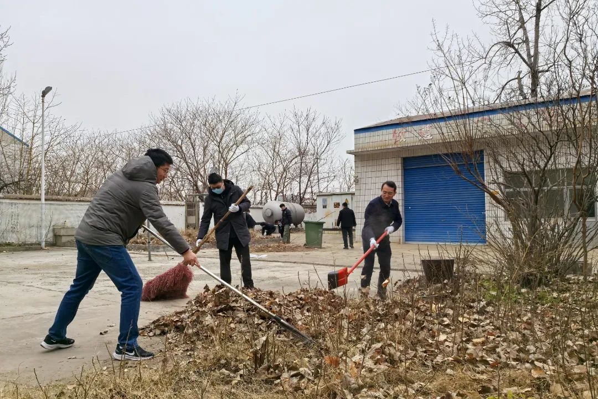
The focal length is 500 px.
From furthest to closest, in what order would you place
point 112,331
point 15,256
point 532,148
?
point 15,256 > point 532,148 > point 112,331

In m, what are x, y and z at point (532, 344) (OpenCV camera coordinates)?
(1.71, 1.06, 3.67)

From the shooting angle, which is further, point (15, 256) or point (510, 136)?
point (15, 256)

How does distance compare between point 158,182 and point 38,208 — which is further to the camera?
point 38,208

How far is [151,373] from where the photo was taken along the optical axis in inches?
135

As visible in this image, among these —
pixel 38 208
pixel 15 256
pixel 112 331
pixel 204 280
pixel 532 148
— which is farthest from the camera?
pixel 38 208

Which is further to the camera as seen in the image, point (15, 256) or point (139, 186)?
point (15, 256)

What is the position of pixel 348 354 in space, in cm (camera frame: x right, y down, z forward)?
(35, 111, 360)

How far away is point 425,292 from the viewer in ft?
18.3

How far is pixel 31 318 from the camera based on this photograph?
17.6ft

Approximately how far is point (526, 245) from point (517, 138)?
153cm

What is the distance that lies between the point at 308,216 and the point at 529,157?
26015 millimetres

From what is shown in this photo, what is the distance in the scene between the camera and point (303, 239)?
22.8m

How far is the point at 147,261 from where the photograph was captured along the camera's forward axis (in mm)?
12484

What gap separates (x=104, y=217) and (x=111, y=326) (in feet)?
5.27

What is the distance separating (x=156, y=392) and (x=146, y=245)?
567 inches

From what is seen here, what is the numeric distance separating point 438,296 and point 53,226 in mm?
17337

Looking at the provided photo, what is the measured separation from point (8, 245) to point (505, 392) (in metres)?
17.8

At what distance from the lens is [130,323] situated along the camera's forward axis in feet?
13.0

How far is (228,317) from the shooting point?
184 inches

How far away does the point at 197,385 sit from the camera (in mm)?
3244

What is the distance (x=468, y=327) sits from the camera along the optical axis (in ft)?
14.2

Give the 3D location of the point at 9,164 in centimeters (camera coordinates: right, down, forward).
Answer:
(-1229, -149, 2120)
